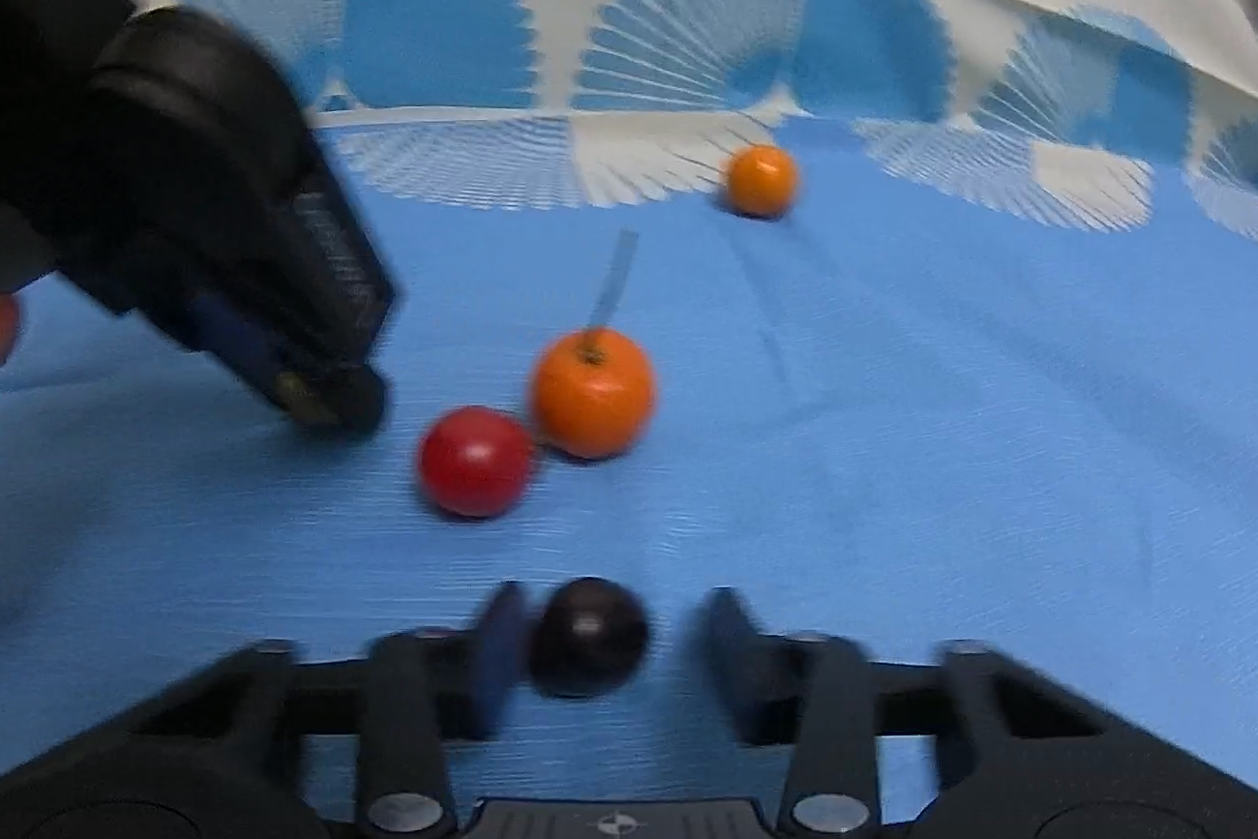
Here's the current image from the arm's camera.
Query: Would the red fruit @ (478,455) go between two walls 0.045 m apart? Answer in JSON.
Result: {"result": true}
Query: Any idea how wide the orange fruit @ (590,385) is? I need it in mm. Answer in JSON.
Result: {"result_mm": 36}
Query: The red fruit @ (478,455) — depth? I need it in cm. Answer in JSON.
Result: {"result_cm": 18.7}
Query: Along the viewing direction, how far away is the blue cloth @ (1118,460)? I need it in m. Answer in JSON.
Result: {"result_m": 0.208}
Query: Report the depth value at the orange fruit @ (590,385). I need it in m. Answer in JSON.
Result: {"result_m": 0.204}
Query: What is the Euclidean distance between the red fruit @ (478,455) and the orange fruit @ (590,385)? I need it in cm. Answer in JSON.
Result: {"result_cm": 3.9}
